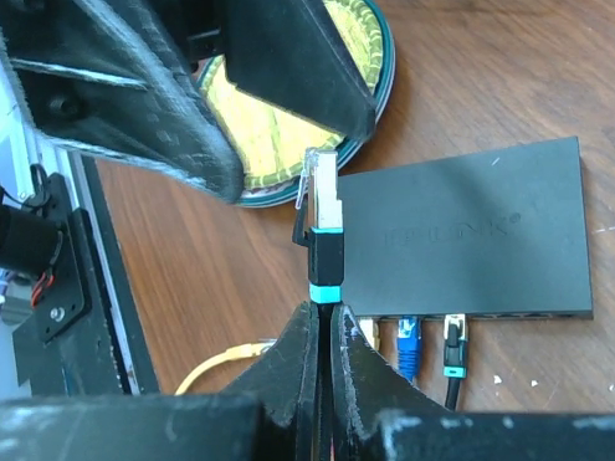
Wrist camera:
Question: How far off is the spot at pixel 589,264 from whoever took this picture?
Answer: Approximately 264 mm.

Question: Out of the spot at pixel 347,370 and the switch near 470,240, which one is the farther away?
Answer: The switch near 470,240.

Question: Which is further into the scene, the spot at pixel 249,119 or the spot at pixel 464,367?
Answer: The spot at pixel 249,119.

